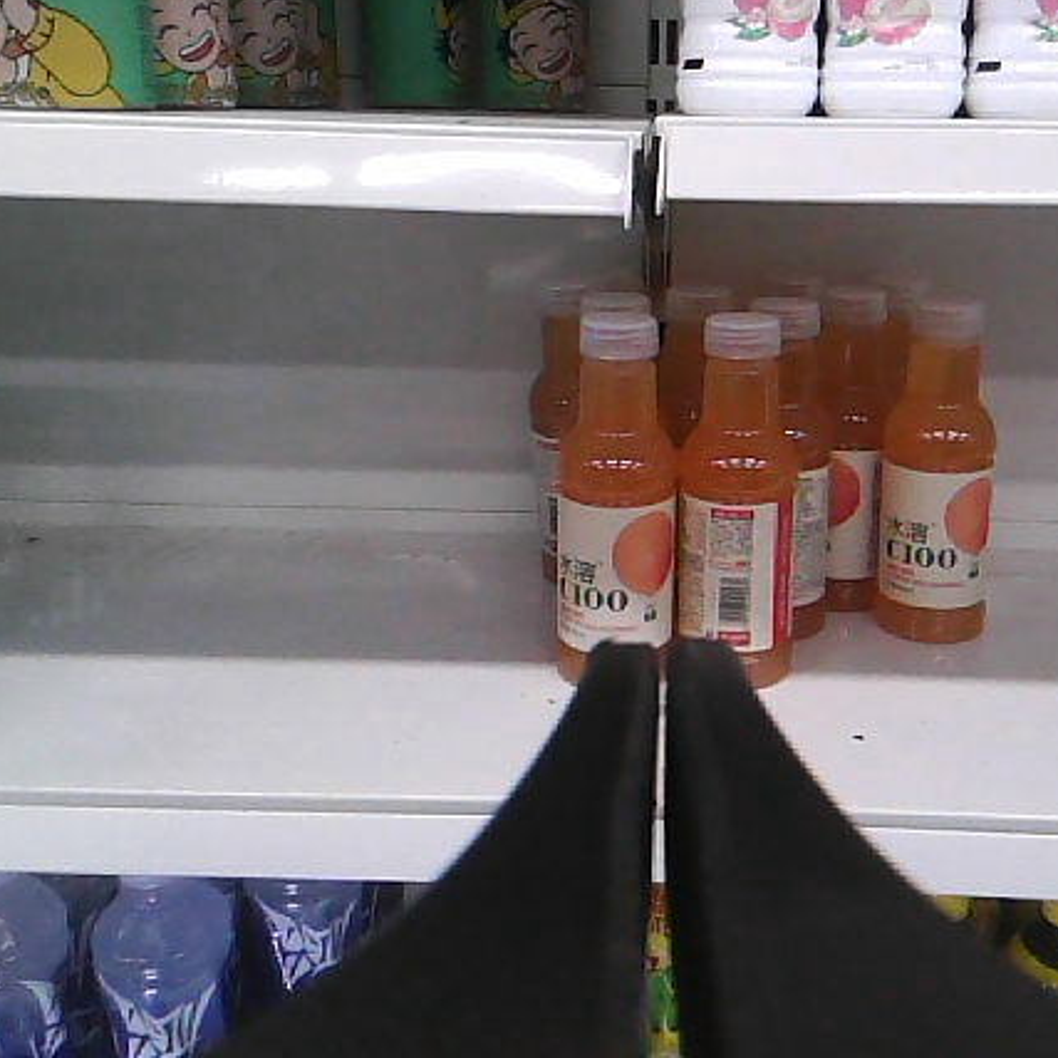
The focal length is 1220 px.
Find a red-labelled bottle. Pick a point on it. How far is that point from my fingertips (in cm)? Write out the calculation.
Where the fingertips would meet: pixel (653, 732), depth: about 12.0 cm
Red-labelled bottle: pixel (937, 481), depth: about 68.5 cm
Ahead = object depth - fingertip depth = 68.5 - 12.0 = 56.5 cm
Right of the fingertips: about 15.9 cm
Down from the fingertips: about 0.0 cm
Straight-line distance = sqrt(ahead^2 + right^2 + down^2) = sqrt(56.5^2 + 15.9^2 + 0.0^2) = 58.7 cm
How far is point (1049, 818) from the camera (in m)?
0.542
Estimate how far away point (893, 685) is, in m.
0.660
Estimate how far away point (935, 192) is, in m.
0.453
